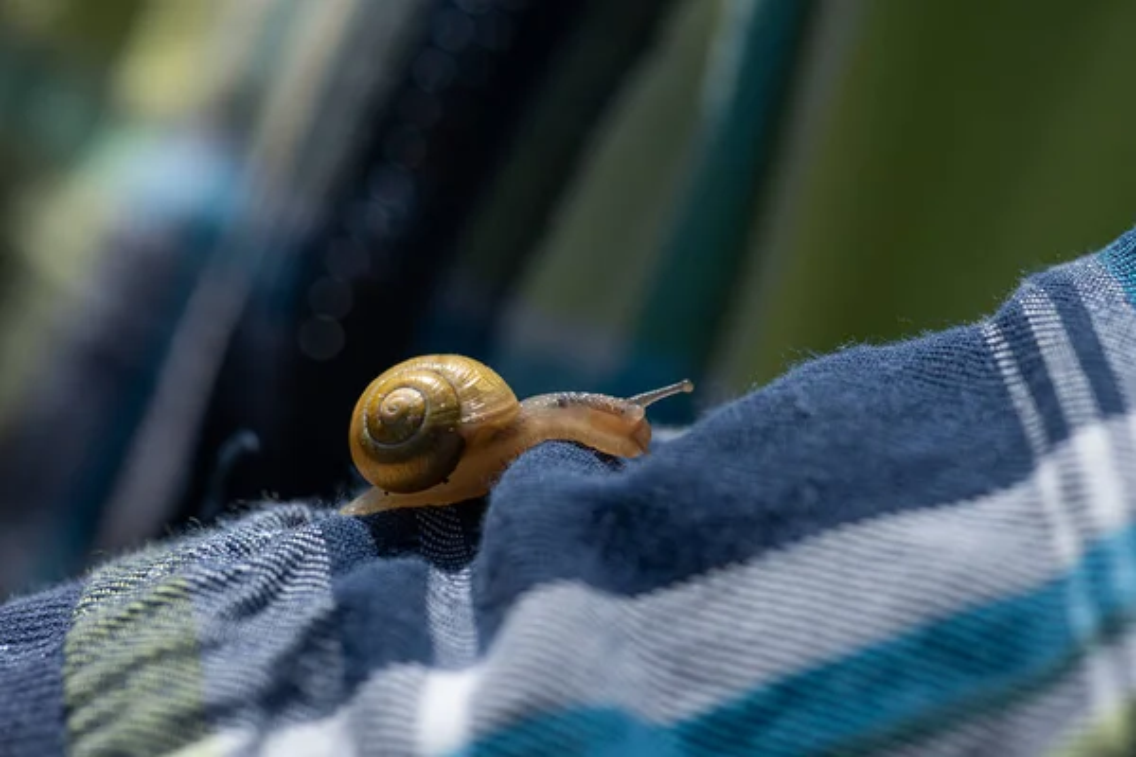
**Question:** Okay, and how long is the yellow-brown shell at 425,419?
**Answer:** 1.1 cm.

